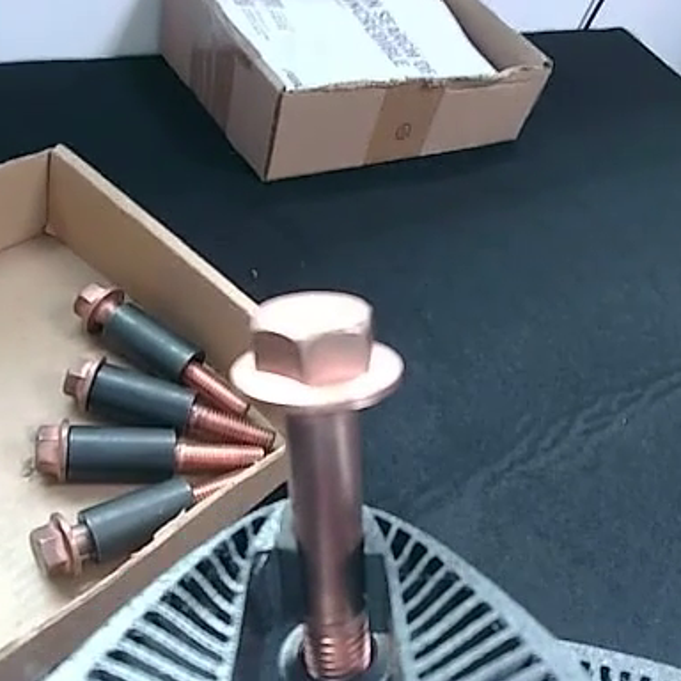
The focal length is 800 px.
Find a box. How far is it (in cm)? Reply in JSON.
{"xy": [304, 132], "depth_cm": 39.2}
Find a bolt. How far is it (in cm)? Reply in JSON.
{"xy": [316, 385], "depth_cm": 9.7}
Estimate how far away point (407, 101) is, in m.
0.422
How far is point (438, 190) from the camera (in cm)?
45.8
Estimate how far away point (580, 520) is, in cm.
34.5
